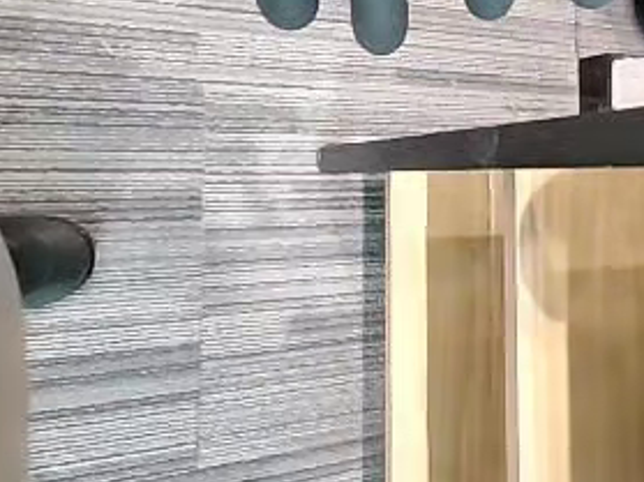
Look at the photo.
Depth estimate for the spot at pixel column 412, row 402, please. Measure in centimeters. From the lens, the spot at pixel column 412, row 402 is about 54.0 centimeters away.
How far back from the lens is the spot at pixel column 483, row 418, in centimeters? Looking through the camera, the spot at pixel column 483, row 418 is about 54.2 centimeters away.
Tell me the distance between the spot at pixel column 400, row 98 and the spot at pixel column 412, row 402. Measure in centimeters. Between the spot at pixel column 400, row 98 and the spot at pixel column 412, row 402, the distance is 26.0 centimeters.
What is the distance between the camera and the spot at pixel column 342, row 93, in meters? Looking through the camera, the spot at pixel column 342, row 93 is about 0.596 meters away.
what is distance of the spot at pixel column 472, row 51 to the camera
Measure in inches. The spot at pixel column 472, row 51 appears at a camera distance of 25.0 inches.
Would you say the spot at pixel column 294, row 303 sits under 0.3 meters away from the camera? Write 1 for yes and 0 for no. 0
